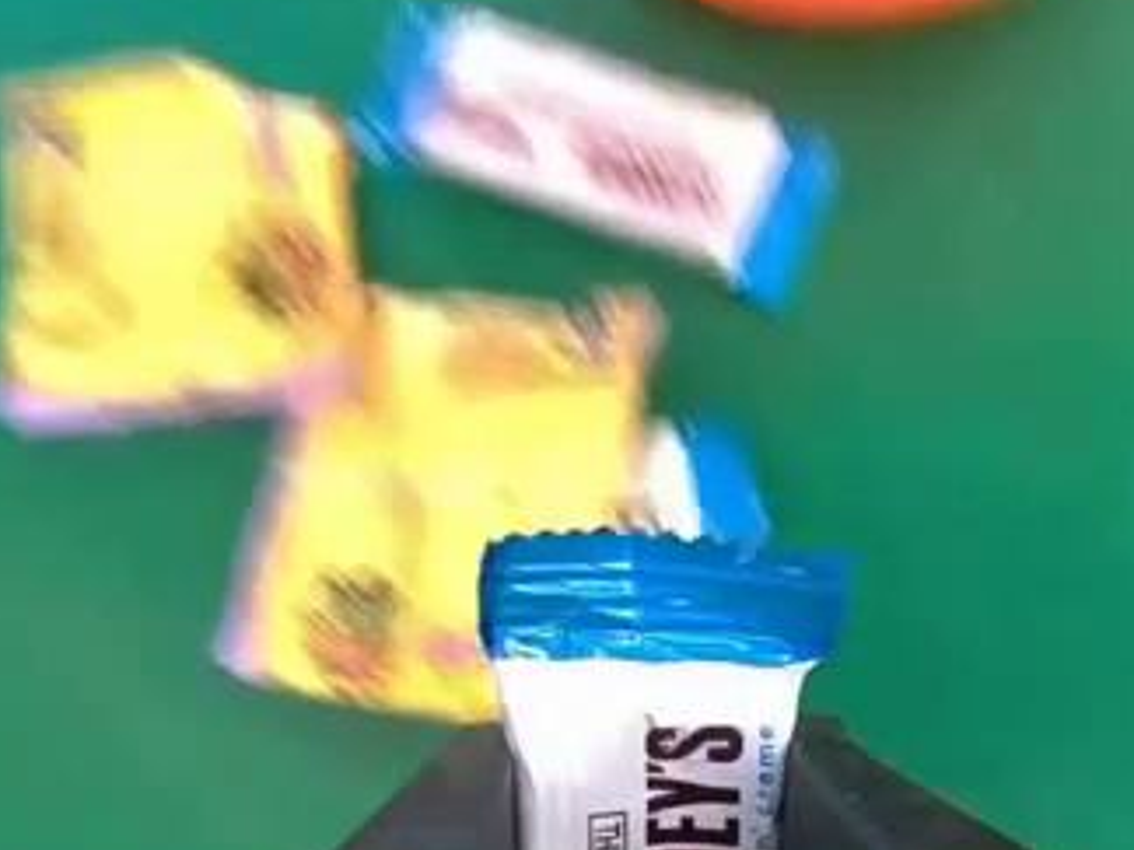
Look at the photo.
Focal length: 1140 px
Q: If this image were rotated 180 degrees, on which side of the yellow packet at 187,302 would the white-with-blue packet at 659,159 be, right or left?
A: left
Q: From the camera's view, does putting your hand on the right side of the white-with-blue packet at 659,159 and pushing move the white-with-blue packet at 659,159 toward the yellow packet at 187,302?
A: yes
